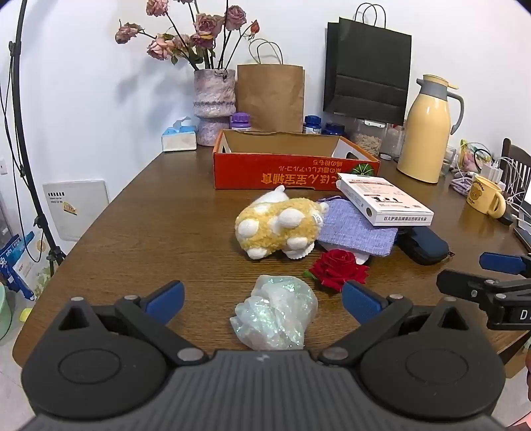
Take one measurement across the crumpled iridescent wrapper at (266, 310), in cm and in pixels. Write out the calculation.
Actual size ≈ 5.1 cm
Opposite edges: (243, 301), (308, 326)
Size in the image = √((308 − 243)² + (326 − 301)²) = 70 px
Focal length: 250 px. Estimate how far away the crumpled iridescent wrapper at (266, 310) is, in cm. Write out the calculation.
Distance = focal length × actual size / size in the image = 250 × 5.1 / 70 = 18.2 cm
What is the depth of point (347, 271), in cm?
23.8
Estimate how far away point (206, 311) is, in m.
0.221
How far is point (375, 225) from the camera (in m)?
0.275
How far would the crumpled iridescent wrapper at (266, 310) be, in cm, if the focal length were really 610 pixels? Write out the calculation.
Distance = focal length × actual size / size in the image = 610 × 5.1 / 70 = 44.4 cm
